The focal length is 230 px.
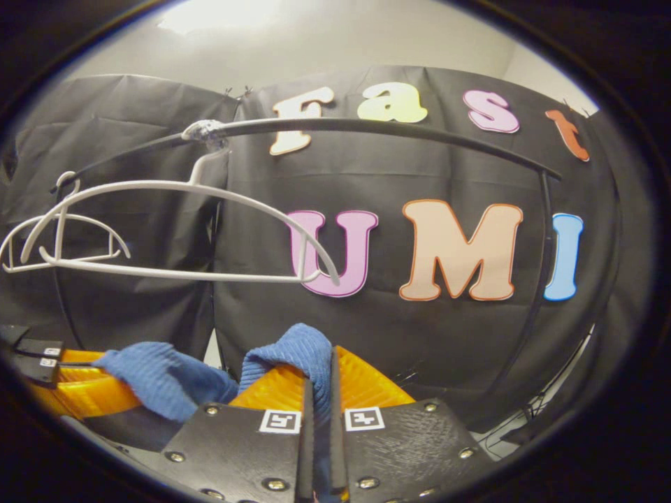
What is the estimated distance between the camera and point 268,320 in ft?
2.420

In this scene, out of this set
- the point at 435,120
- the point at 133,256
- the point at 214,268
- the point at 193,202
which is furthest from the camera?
the point at 214,268

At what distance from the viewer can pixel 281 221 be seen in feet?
2.413

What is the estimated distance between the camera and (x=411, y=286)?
591mm

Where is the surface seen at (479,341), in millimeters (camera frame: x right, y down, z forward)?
(446, 305, 521)

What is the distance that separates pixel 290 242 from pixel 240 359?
1.985ft

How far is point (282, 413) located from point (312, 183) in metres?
0.711

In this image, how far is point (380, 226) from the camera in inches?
24.19

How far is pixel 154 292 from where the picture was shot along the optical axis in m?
0.536

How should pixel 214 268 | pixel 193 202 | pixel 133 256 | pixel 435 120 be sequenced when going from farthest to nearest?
pixel 214 268 > pixel 193 202 > pixel 435 120 > pixel 133 256

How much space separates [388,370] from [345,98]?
3.653ft

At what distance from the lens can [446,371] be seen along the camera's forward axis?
0.548 metres

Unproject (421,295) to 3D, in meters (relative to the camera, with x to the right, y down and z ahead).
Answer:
(0.244, 0.137, 0.581)

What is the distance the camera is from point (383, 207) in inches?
24.07

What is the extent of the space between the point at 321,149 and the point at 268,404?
780 millimetres

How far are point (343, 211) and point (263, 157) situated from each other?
1.427ft

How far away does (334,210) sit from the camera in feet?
2.177

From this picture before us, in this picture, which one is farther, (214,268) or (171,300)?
(214,268)

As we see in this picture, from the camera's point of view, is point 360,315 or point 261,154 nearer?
point 360,315

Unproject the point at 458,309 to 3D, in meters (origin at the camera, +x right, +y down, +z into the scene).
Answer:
(0.360, 0.184, 0.552)

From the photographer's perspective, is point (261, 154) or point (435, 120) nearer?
point (435, 120)

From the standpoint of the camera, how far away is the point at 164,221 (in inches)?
23.30

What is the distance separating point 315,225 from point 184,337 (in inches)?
26.64
